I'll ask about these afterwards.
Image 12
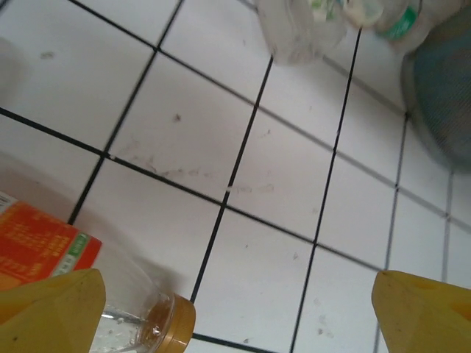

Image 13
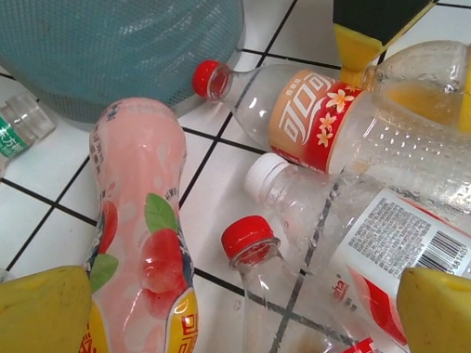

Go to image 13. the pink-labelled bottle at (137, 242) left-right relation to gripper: left
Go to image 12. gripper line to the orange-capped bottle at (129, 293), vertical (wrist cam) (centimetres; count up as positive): -8.9
